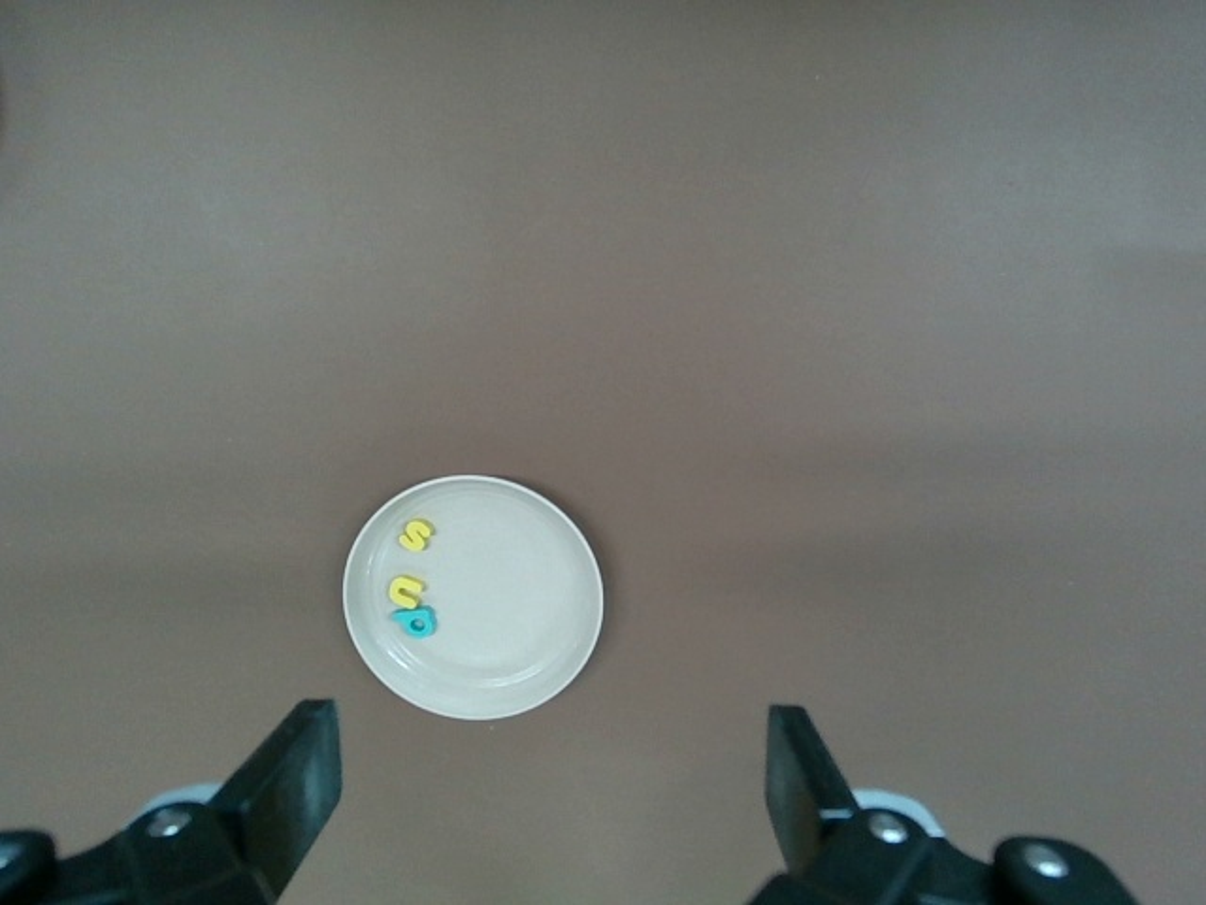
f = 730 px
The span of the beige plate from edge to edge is 0.199 meters.
